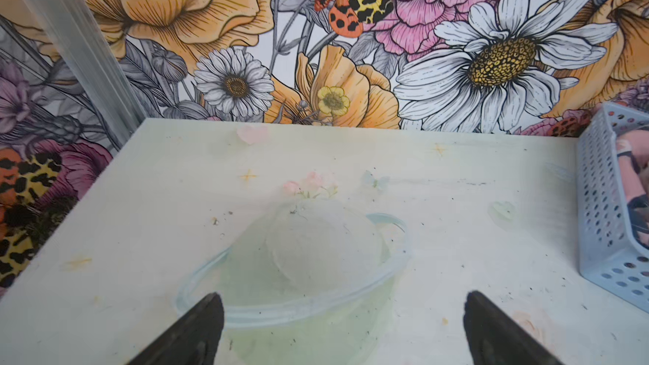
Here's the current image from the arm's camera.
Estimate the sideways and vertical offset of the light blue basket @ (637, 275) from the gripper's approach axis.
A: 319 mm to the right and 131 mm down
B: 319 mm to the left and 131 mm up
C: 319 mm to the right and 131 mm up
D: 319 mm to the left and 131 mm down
A
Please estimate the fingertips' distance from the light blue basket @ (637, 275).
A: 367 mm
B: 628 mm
A
